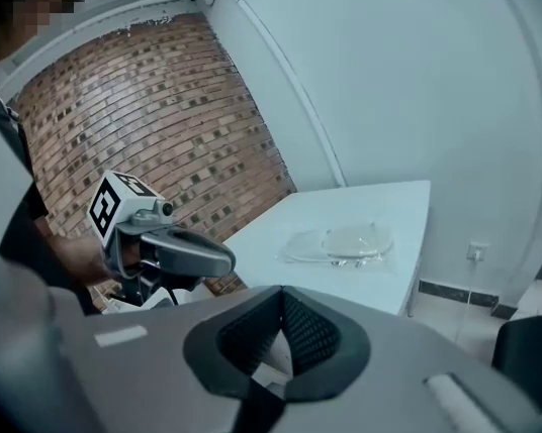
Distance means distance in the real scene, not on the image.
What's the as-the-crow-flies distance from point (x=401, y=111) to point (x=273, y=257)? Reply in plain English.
Taking depth into account, point (x=401, y=111) and point (x=273, y=257) are 0.694m apart.

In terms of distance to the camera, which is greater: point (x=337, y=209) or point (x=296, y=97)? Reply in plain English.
Between point (x=337, y=209) and point (x=296, y=97), the more distant from the lens is point (x=296, y=97).

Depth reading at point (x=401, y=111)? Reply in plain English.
Point (x=401, y=111) has a depth from the camera of 0.365m.

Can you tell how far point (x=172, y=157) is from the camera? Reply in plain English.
The camera sees point (x=172, y=157) at a depth of 0.732m.

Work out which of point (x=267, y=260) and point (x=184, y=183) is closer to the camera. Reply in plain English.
Looking at point (x=267, y=260) and point (x=184, y=183), the camera sits closer to point (x=267, y=260).

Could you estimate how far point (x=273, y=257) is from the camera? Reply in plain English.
The camera depth at point (x=273, y=257) is 0.473m.

